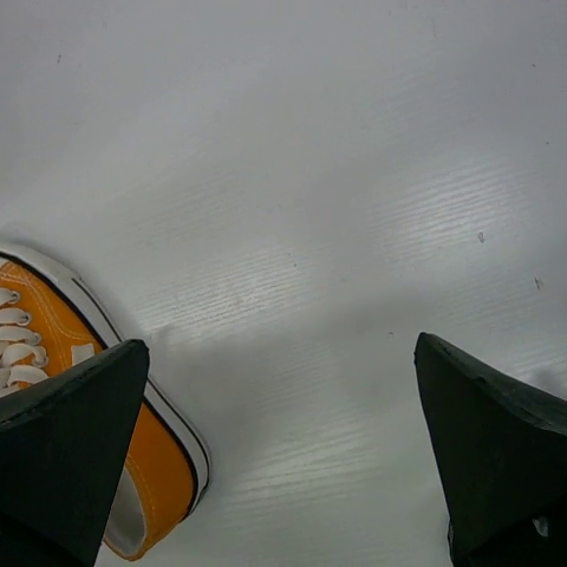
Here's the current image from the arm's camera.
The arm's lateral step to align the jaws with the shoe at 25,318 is 17.2 centimeters left.
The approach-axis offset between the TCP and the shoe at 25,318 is 9.9 centimeters.
